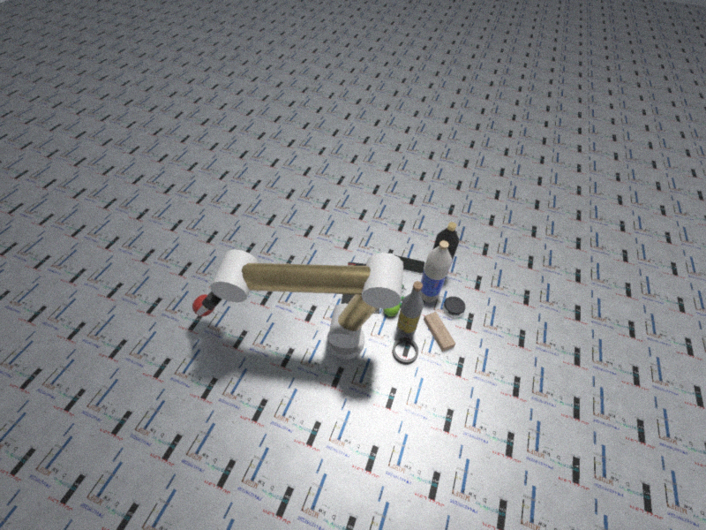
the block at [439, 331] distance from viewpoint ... 1.4 meters
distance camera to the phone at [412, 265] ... 1.6 meters
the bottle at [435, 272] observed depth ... 1.3 meters
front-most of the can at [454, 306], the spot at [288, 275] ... The spot at [288, 275]
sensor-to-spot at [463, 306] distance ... 1.4 meters
